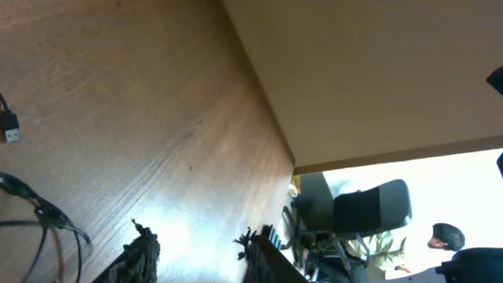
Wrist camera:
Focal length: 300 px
lateral correction for the plug at 8,119: left
